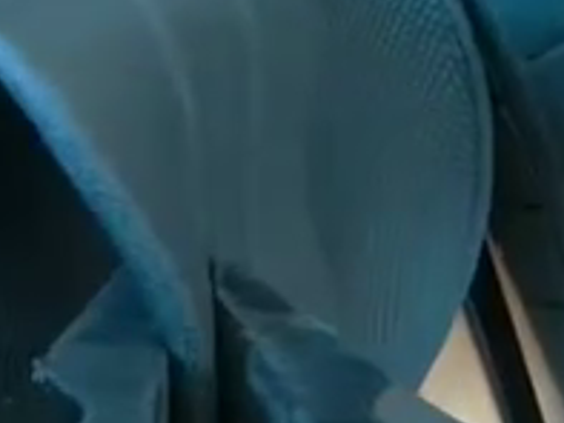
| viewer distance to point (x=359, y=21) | 16.6 centimeters |
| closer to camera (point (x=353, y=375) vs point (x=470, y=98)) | Point (x=353, y=375) |
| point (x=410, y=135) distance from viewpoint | 17.3 centimeters |
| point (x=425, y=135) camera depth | 17.5 centimeters |
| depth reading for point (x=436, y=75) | 17.7 centimeters |
